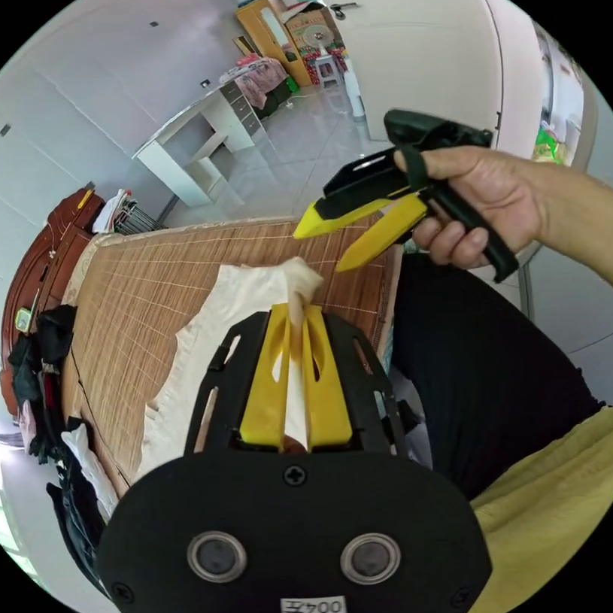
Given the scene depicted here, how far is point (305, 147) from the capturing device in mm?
2224

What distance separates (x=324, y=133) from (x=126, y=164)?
2663 mm

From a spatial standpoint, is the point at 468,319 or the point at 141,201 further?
the point at 141,201

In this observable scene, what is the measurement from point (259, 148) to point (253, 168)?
0.577m

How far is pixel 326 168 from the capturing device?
6.287ft

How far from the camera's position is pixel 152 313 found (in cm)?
68.8

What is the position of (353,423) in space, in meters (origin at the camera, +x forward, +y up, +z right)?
(0.066, -0.040, 0.017)

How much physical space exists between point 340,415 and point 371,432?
12mm

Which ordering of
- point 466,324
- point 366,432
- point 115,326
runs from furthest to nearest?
1. point 115,326
2. point 466,324
3. point 366,432

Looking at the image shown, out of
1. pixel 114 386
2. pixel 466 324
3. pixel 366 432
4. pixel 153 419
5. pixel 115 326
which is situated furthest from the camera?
pixel 115 326

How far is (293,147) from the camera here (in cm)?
230.8

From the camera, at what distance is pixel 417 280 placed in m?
0.363

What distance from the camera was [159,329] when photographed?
0.639 metres

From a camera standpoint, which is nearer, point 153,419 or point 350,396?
point 350,396

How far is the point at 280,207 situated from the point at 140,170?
86.71 inches

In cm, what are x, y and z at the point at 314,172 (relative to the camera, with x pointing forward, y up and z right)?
(193.2, 136.4, 9.8)

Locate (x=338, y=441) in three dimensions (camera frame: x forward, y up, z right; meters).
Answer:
(0.061, -0.044, 0.011)

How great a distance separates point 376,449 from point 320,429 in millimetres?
20

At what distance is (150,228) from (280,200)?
67.28 inches

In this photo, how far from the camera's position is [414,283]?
36.5 centimetres

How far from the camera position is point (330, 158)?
77.55 inches

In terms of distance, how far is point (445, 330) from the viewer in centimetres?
29.9

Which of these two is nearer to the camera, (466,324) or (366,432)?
(366,432)
